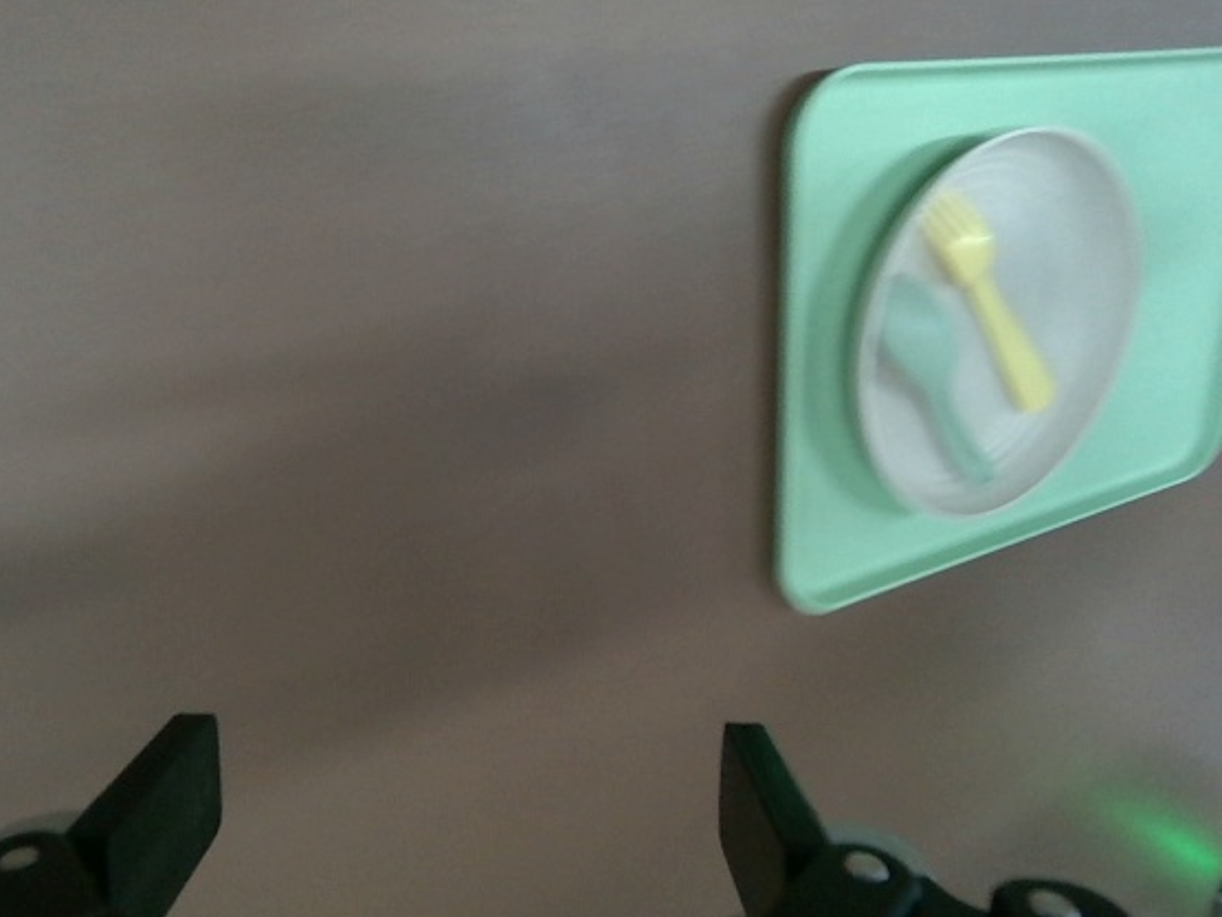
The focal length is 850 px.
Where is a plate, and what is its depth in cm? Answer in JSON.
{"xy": [1049, 192], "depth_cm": 44.5}
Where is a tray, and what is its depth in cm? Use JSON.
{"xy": [873, 133], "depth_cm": 38.5}
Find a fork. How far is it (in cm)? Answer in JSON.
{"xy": [954, 229], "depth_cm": 41.5}
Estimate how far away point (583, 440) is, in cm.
36.6
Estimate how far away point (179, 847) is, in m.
0.133
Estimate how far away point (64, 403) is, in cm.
27.7
